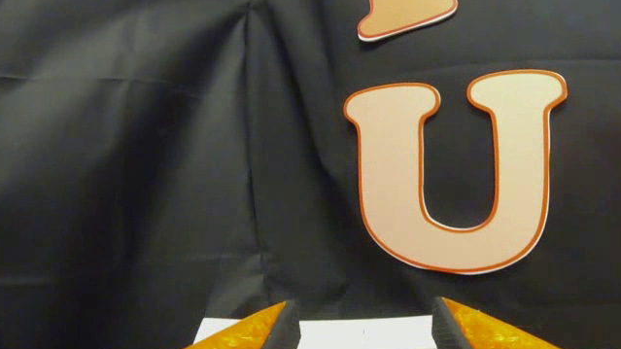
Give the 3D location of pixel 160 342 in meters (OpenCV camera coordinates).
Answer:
(-0.312, 0.370, 0.480)

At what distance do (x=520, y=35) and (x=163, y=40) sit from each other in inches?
25.79

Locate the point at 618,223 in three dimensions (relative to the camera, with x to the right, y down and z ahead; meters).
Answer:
(0.369, 0.073, 0.233)

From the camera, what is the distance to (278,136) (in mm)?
655

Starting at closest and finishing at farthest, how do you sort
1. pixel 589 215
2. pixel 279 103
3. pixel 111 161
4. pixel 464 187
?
1. pixel 589 215
2. pixel 464 187
3. pixel 111 161
4. pixel 279 103

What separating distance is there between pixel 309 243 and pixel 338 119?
0.283 m

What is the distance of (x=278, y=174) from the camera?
645 mm

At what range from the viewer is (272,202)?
0.644 m

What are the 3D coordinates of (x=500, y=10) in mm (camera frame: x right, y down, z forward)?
(261, -271, 323)

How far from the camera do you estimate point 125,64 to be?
1.603 ft

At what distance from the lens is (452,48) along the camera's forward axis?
15.03 inches

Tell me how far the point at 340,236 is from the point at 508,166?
0.347m

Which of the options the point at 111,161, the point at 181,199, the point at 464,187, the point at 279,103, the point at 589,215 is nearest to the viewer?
the point at 589,215

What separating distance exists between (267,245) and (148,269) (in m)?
0.258

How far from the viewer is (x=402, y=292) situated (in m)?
0.468

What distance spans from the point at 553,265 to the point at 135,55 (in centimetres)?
80.5

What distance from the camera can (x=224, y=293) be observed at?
0.584 meters

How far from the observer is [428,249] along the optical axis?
0.416 meters

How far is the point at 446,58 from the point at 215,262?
0.589m

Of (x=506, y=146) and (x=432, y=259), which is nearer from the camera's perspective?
(x=506, y=146)

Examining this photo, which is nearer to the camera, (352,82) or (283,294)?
(352,82)

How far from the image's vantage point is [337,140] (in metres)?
0.558

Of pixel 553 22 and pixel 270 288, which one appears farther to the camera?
pixel 270 288
